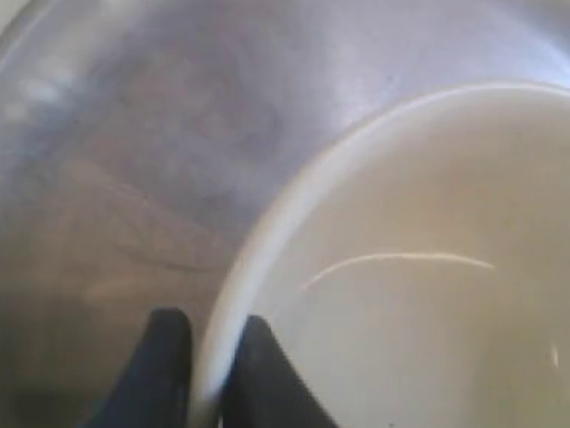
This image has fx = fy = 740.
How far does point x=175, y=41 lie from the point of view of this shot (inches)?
~7.1 in
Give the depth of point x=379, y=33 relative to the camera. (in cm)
~20.3 cm
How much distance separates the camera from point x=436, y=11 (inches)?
~8.3 in
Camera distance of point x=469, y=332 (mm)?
~173 mm
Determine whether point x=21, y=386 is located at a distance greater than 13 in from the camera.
nope
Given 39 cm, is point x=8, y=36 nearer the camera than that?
yep
